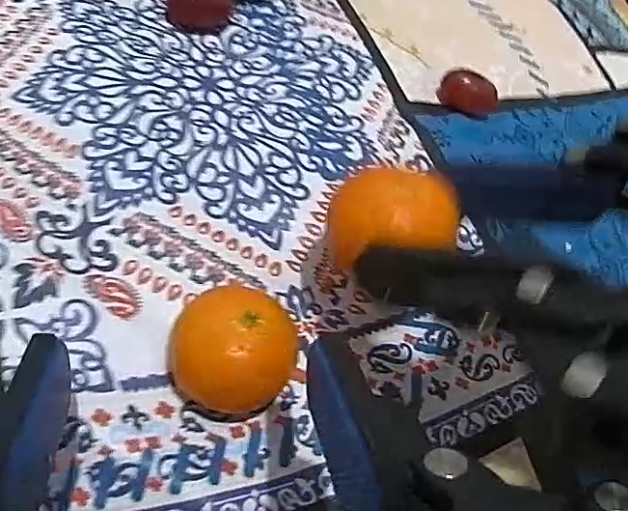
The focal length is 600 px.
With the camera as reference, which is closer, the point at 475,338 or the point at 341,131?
the point at 475,338

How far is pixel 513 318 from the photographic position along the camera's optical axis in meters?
0.117

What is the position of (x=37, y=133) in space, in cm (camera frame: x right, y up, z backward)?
(-9.3, 4.1, -18.3)

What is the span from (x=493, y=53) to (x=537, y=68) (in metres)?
0.030

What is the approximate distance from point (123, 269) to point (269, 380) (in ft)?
0.190

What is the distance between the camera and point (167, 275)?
0.174 m

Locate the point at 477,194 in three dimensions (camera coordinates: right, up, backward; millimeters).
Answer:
(47, 16, -165)

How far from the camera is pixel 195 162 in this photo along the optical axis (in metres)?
0.199

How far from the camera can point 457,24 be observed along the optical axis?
29.5 cm

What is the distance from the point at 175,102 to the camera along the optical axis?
20.9 centimetres

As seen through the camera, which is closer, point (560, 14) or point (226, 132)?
point (226, 132)

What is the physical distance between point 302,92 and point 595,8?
279 mm

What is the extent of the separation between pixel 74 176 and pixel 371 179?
0.095 meters

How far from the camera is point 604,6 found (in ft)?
1.239

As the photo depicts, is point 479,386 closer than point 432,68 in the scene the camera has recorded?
Yes

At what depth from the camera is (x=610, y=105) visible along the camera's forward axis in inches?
12.24

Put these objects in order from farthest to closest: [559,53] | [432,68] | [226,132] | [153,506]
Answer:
[559,53], [432,68], [226,132], [153,506]

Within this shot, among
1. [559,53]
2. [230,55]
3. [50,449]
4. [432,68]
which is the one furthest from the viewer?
[559,53]

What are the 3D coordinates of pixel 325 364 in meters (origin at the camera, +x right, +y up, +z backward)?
(0.003, -0.020, -0.110)

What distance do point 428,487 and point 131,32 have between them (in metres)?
0.207

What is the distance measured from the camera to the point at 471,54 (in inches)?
11.25

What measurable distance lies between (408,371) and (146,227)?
92 mm

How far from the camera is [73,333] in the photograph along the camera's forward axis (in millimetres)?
153
